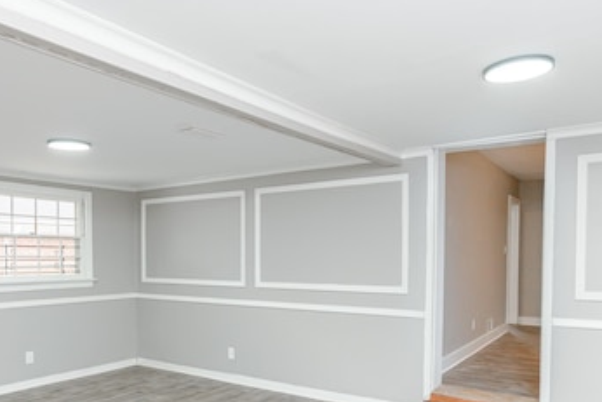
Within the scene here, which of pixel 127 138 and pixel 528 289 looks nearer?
pixel 127 138

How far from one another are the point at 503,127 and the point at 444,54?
5.42ft

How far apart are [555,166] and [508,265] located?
4.53 metres

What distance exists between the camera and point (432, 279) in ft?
14.4

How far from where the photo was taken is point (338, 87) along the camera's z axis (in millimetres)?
2814

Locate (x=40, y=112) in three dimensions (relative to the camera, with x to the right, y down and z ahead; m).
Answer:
(-1.57, -0.53, 2.99)

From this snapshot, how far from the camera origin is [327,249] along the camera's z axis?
489 centimetres

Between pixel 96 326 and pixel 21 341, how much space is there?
2.98 feet

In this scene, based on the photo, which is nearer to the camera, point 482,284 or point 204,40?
point 204,40

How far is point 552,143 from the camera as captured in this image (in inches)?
155

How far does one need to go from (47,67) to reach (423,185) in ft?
10.3

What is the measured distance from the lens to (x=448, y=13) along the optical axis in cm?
198

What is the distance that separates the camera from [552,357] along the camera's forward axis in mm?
3801

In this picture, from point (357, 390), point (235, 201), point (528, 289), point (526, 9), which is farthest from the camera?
point (528, 289)

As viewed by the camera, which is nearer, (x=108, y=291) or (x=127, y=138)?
(x=127, y=138)

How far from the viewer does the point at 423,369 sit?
429 centimetres

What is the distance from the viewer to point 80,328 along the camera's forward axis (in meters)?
5.53

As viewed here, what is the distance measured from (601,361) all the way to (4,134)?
4564 millimetres

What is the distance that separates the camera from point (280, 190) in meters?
5.20

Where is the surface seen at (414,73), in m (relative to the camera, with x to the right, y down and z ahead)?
(0.56, -0.62, 2.63)

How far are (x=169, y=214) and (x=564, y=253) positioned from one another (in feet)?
13.8

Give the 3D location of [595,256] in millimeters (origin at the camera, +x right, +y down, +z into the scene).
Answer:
(2100, 415, 3725)

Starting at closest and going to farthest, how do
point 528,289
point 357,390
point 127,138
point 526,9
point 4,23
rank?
point 4,23 < point 526,9 < point 127,138 < point 357,390 < point 528,289
